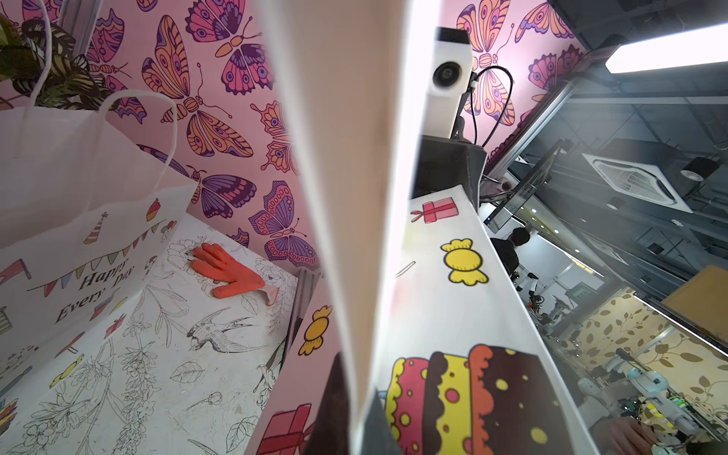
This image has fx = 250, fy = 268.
Compare the depth of the spot at x=386, y=366 and the spot at x=197, y=272; which is closer to the camera? Tell me briefly.
Answer: That's the spot at x=386, y=366.
Distance from camera to the spot at x=58, y=393 minus distance to the spot at x=263, y=425: what is it? Tell me briefly.
Answer: That's about 20.2 centimeters.
Camera-wise, the spot at x=98, y=293 or the spot at x=231, y=413, which is closer? Tell me briefly.
Answer: The spot at x=98, y=293.
Estimate how far from the lens the spot at x=107, y=234 is. Tell me briefly.
Answer: Close to 23.5 centimeters.
